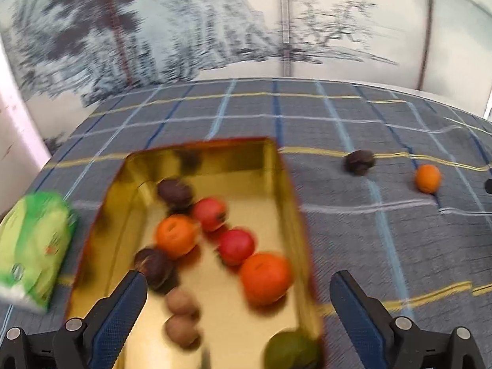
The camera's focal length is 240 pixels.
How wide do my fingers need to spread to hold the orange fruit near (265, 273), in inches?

1.4

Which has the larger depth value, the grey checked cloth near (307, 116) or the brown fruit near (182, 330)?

grey checked cloth

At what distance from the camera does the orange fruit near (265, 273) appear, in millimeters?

164

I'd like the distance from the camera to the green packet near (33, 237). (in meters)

0.184

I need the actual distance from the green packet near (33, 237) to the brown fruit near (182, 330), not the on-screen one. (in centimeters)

18.5

